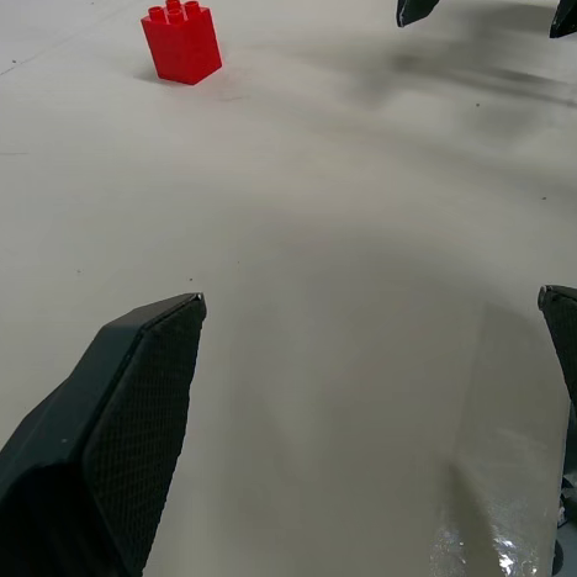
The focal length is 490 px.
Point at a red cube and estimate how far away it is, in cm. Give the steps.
Position in the image: (181, 40)
Endpoints: (151, 51), (214, 31)
Apparent size = √((214 − 151)² + (51 − 31)²) = 66 px
True size ≈ 4.2 cm
Distance = focal length × true size / apparent size = 490 × 4.2 / 66 = 31.2 cm
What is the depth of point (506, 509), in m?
0.13
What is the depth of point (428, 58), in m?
0.32
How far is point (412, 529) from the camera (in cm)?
12.8
